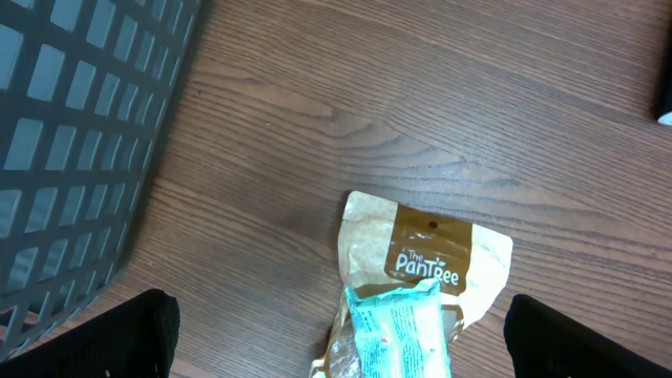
L/R of the crinkled cream bag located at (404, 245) w.r.t. gripper - right
Euclidean distance to the teal packet from fingertips - 7.5 inches
the crinkled cream bag depth along approach from fingertips - 6.4 inches
